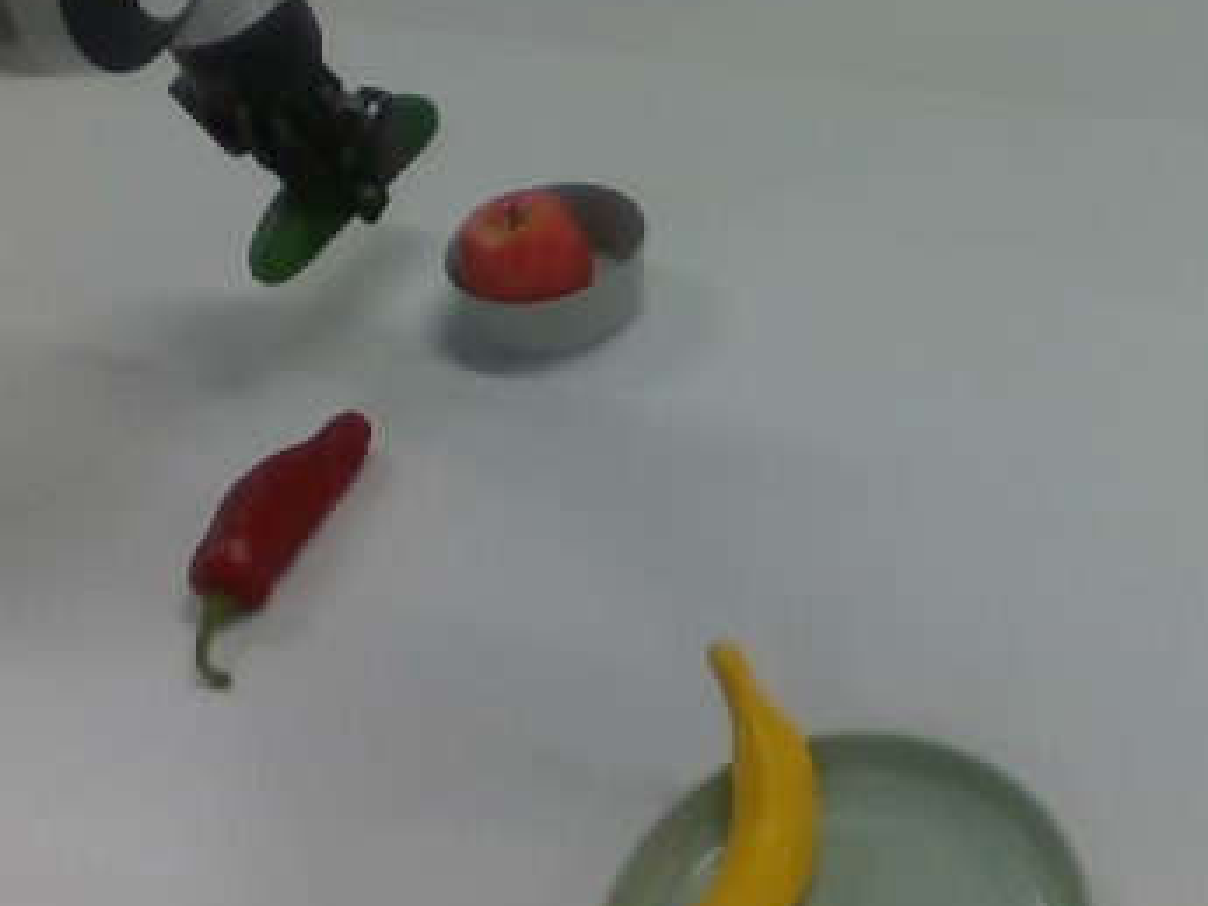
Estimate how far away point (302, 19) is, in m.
1.117
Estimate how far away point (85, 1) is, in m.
0.929
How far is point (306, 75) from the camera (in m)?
1.125
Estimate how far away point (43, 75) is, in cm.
96.5
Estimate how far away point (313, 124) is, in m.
1.152
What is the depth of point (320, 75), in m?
1.135
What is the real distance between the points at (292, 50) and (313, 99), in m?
0.034
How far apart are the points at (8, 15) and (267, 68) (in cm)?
18.7
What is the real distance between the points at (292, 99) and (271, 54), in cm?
4.5
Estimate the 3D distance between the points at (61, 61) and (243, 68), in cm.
15.7
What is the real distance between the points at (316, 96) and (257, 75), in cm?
4.0
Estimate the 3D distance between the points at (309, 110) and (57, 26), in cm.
22.3
